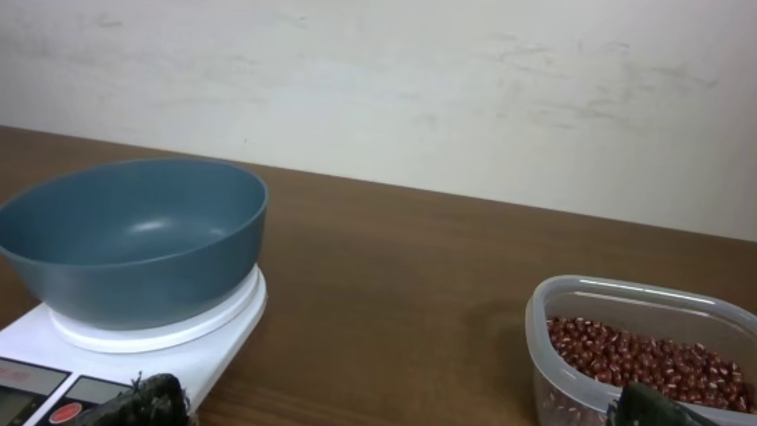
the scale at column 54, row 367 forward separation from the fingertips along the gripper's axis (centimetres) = 14.8
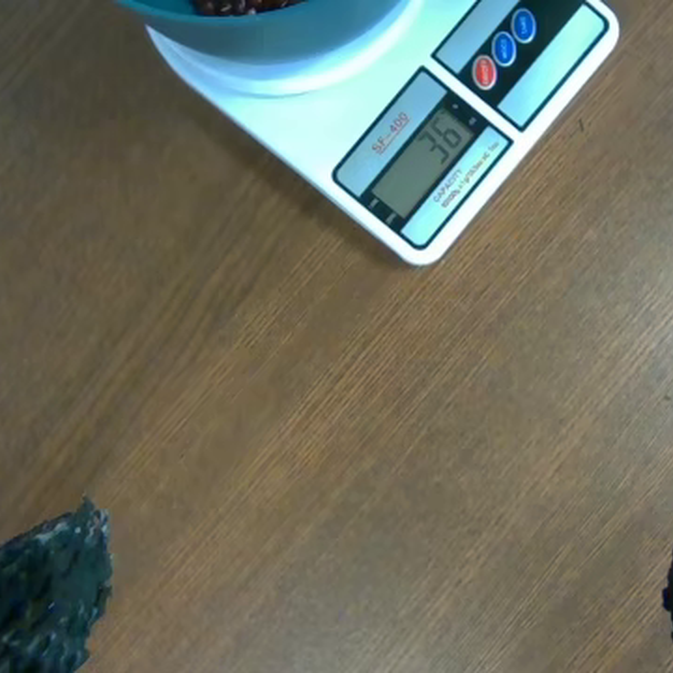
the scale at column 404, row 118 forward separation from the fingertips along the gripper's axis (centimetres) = 22.8
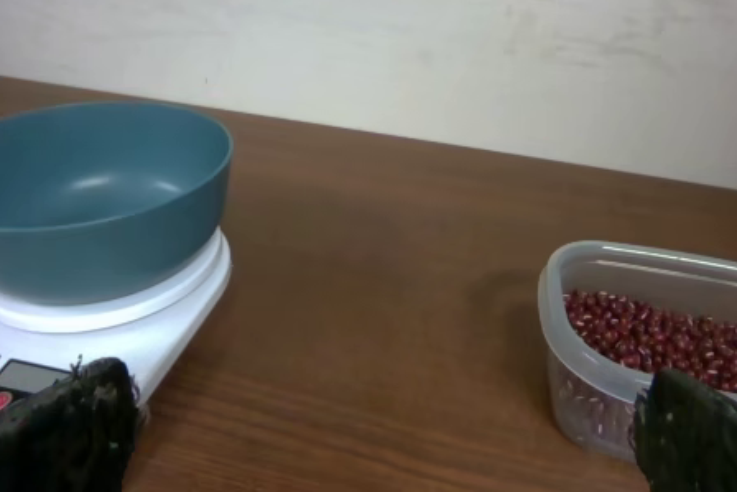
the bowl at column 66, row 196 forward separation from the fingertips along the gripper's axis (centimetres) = 26.3
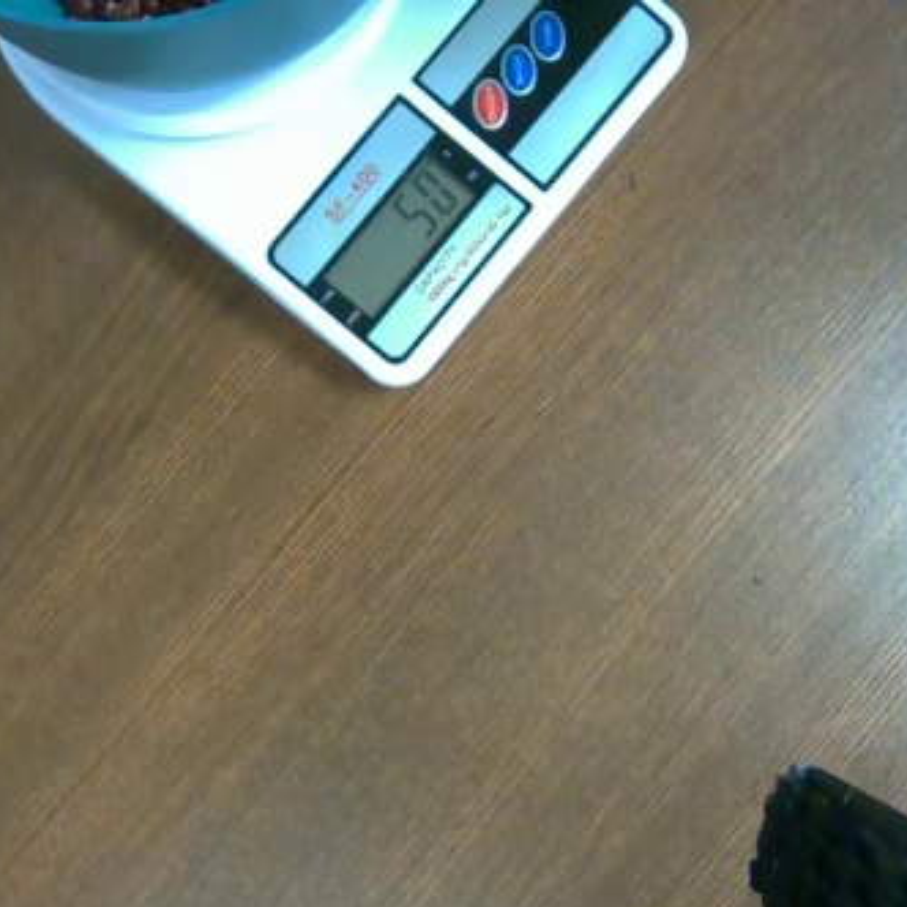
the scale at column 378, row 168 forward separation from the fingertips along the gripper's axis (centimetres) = 22.8
